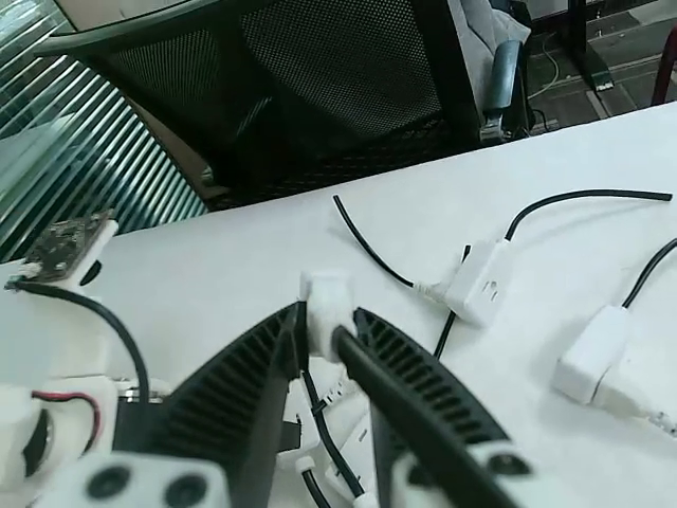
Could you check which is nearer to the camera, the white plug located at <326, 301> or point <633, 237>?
the white plug located at <326, 301>
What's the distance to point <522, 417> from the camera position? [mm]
265 mm
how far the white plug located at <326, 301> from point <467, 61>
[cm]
51.1 cm
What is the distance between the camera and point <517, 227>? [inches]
14.3 in
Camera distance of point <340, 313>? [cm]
12.7 cm
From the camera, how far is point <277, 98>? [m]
0.635 m
